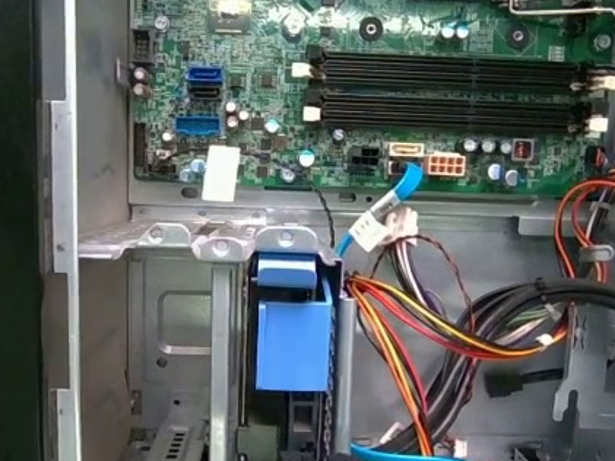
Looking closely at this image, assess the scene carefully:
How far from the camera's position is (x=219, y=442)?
0.169 m

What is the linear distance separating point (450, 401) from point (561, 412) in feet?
0.190

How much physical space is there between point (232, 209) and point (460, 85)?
13.3 centimetres

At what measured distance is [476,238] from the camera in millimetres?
320

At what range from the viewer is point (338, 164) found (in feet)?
0.990

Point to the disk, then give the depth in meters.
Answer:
[292, 330], 0.165 meters

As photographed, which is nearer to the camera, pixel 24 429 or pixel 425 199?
pixel 24 429

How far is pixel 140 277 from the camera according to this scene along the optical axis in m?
0.314

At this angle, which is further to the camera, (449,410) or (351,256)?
(351,256)

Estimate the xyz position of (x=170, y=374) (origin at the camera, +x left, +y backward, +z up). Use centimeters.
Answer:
(7.8, -32.0, -8.1)

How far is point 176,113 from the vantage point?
294 millimetres

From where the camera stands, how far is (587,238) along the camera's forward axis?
11.57 inches

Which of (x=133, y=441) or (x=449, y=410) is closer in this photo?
(x=449, y=410)

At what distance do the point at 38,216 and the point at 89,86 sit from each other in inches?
4.40

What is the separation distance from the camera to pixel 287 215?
309 mm

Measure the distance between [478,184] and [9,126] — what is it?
0.769 feet

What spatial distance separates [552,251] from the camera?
324 millimetres

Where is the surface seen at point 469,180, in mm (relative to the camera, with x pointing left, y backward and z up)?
(-84, -307, 26)
